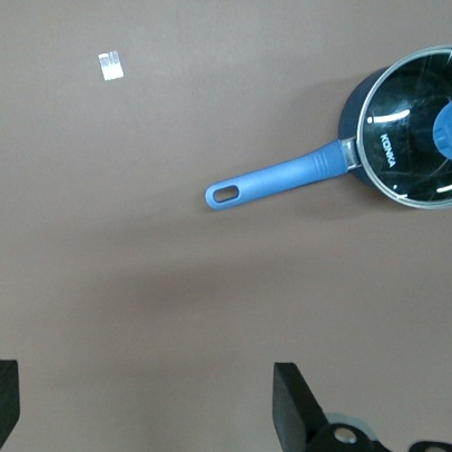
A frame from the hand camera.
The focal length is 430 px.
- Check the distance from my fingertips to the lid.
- Roughly 39.5 cm
